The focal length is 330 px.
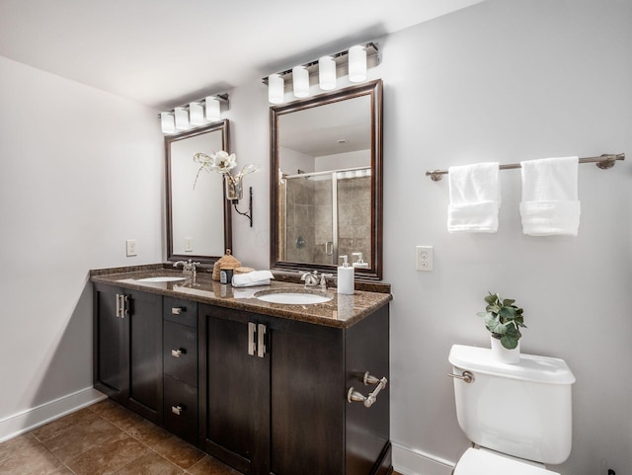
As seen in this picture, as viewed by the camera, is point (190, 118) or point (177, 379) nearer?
point (177, 379)

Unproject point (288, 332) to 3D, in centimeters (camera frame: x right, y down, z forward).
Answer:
(-11, 38, 134)

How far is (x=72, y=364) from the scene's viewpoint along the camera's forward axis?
218 centimetres

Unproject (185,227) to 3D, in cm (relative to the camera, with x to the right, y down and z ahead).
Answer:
(-101, -8, 256)

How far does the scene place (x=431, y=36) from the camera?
5.11 feet

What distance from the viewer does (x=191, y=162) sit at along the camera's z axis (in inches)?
99.1

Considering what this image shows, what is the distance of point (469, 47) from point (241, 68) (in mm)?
1276

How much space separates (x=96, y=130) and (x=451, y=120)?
2.28 m

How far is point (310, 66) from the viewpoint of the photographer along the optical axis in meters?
1.85

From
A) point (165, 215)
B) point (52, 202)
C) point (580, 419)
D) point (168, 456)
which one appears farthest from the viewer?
point (165, 215)

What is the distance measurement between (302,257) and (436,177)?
0.86 meters

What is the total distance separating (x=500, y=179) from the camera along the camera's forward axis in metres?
1.40

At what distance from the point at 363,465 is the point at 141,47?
2310 mm

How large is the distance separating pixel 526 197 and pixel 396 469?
1.41 metres

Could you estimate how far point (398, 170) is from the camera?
1.63 m

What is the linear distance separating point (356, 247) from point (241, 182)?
0.94 meters

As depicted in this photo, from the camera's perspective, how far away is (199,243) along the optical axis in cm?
247

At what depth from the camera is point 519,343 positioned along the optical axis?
4.51 feet

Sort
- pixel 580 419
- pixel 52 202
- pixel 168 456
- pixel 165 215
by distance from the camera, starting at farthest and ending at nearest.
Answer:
1. pixel 165 215
2. pixel 52 202
3. pixel 168 456
4. pixel 580 419

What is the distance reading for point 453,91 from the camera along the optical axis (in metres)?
1.50

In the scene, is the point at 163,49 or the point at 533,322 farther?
the point at 163,49

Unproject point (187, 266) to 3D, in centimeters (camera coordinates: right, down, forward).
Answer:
(-95, 21, 244)

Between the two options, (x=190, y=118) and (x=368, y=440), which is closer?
(x=368, y=440)
